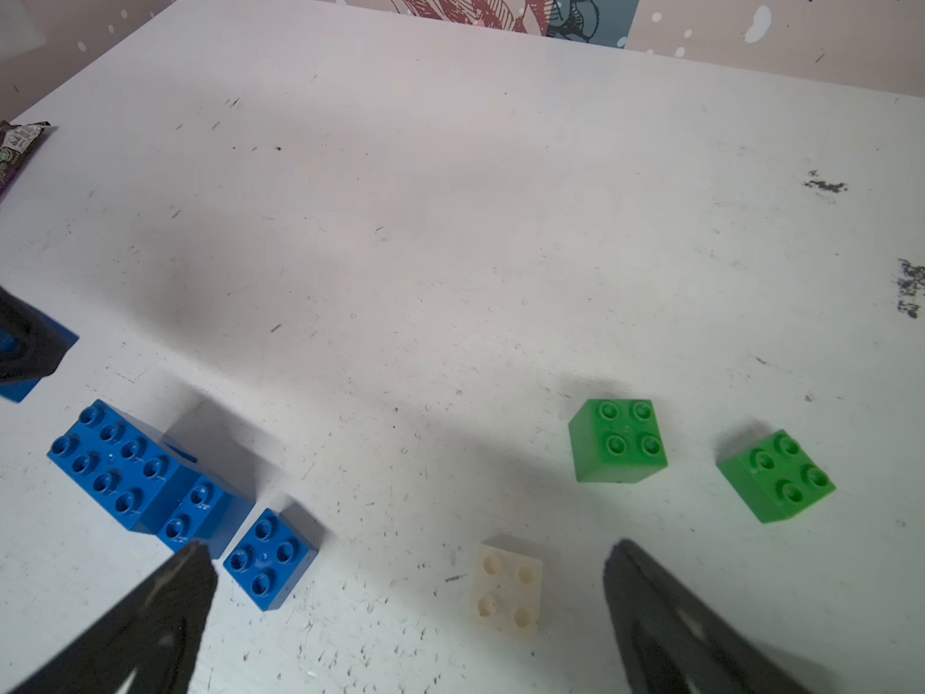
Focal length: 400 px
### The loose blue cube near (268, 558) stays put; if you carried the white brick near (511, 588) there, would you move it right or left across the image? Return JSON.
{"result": "left"}

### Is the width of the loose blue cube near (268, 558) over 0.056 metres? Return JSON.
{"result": false}

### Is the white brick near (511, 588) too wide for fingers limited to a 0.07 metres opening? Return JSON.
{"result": false}

